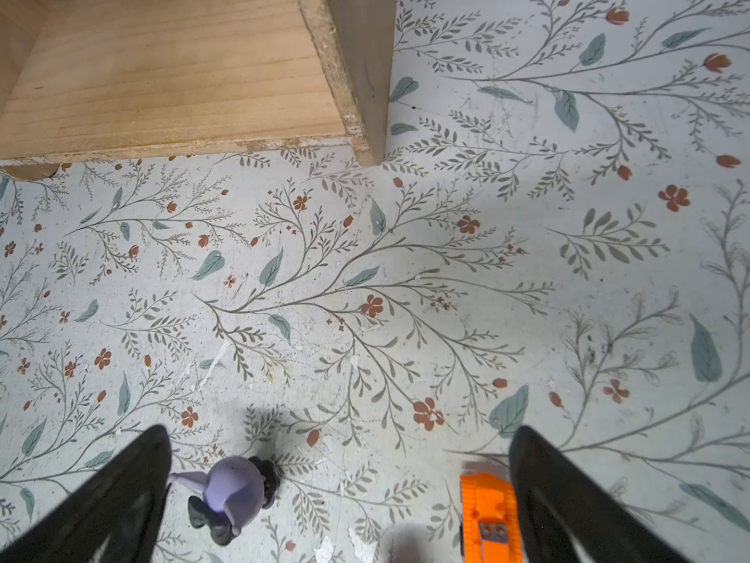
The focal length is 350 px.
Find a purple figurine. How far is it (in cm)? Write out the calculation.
Position in the image: (239, 485)
Opposite edges: (189, 514), (275, 470)
Size in pixels = √((275 - 189)² + (514 - 470)²) = 97 px
Real size ≈ 5.7 cm
Distance = focal length · real size / size in pixels = 350 · 5.7 / 97 = 20.6 cm
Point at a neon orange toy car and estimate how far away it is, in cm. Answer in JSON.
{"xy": [492, 535], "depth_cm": 17.5}
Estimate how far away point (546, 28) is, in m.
0.29
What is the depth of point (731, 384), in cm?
19.2
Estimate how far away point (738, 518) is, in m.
0.17
